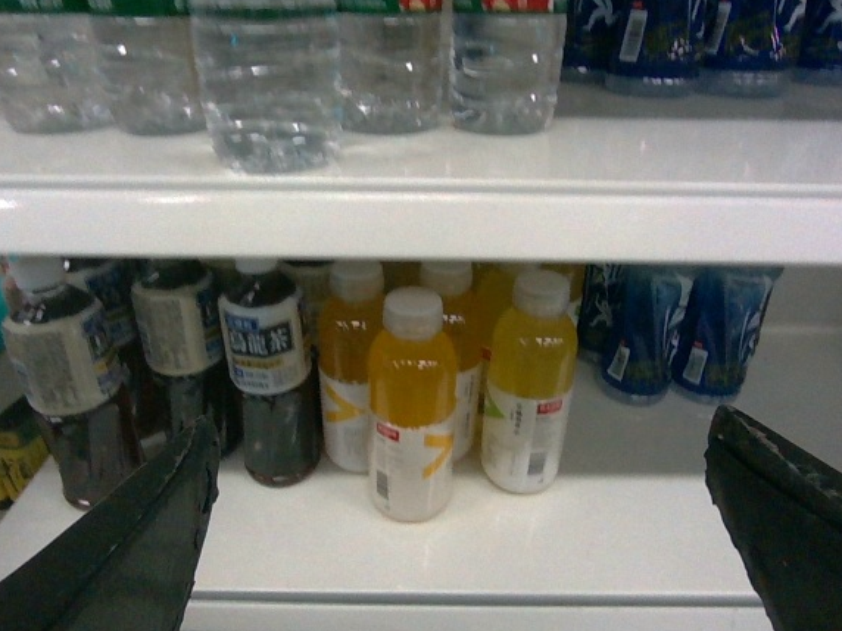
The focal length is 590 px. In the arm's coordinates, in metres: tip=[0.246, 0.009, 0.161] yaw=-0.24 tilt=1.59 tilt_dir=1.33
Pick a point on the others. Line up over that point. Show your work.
Others: at (504, 43)
Going straight down, the gripper lands: below the image
Error right in the image ≈ 0.038 m
Error up in the image ≈ 0.262 m
Image right, in the arm's axes = (cos(yaw), sin(yaw)) = (cos(-0.24), sin(-0.24)) = (0.971, -0.238)
Image up, in the arm's axes = (-sin(yaw), cos(yaw)) = (0.238, 0.971)
Move = error right × image right + error up × image up = 0.038 × (0.971, -0.238) + 0.262 × (0.238, 0.971) = (0.099, 0.245) m
New position = tip + move = (0.246, 0.009) + (0.099, 0.245) = (0.345, 0.254) m
Length of the move = √(0.099² + 0.245²) = 0.264 m
Lined up before the move (within 0.02 m)? 0.264 ≥ 0.02, so no
